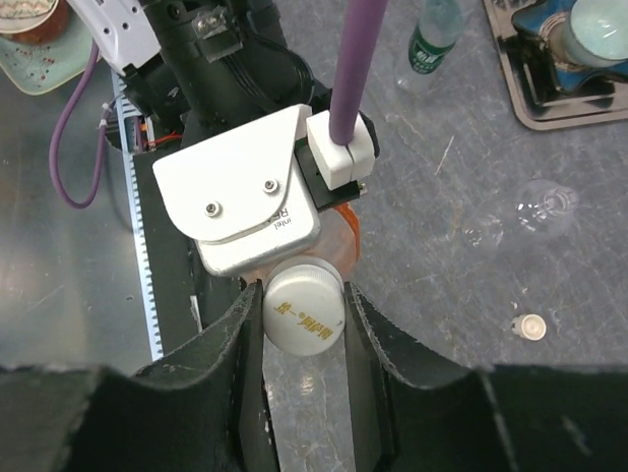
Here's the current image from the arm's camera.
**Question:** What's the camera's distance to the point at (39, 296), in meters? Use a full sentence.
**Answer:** In camera coordinates, the point at (39, 296) has a depth of 0.51 m.

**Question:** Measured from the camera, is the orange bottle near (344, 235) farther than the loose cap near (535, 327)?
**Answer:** no

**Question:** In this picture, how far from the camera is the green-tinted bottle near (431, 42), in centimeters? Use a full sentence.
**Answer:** The distance from the camera to the green-tinted bottle near (431, 42) is 47 cm.

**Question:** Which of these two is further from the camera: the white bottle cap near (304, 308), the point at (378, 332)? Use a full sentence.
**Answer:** Between the white bottle cap near (304, 308) and the point at (378, 332), the greater distance from the camera belongs to the white bottle cap near (304, 308).

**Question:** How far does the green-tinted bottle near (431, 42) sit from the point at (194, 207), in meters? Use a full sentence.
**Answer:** The point at (194, 207) and the green-tinted bottle near (431, 42) are 0.44 m apart.

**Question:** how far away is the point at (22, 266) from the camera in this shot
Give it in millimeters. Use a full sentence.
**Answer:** The point at (22, 266) lies at roughly 513 mm from the camera.

